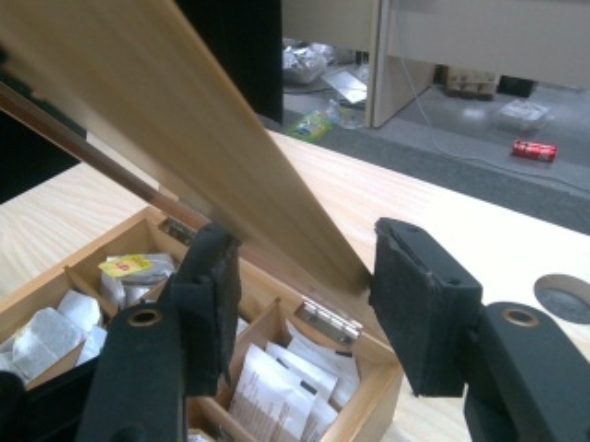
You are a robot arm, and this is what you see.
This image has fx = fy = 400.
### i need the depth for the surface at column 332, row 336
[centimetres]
22.6 cm.

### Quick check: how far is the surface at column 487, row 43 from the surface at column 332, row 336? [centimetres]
About 149.1 cm, straight-line.

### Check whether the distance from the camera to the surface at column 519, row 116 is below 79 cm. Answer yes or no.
no

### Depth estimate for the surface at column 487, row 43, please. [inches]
It's roughly 55.0 in from the lens.

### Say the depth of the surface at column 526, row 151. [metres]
Looks like 1.562 m.

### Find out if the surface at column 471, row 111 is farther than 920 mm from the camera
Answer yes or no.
yes

